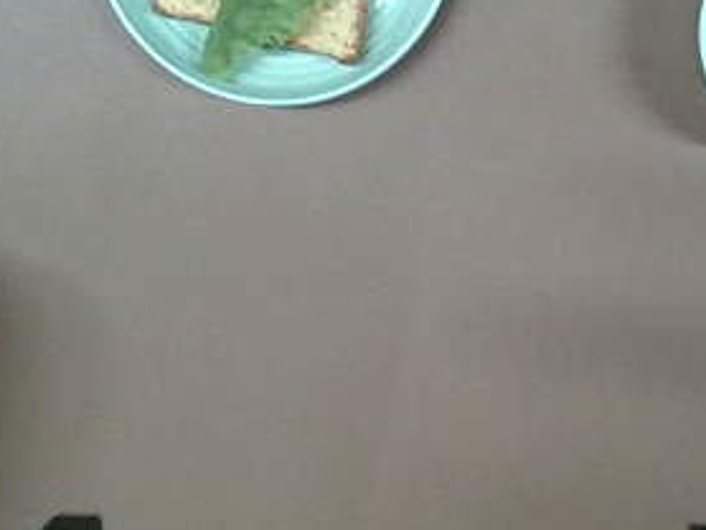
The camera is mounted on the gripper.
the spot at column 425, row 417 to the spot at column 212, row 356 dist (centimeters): 13.3
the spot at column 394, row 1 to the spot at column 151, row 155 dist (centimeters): 16.8
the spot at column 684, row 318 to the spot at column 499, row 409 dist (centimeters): 12.3
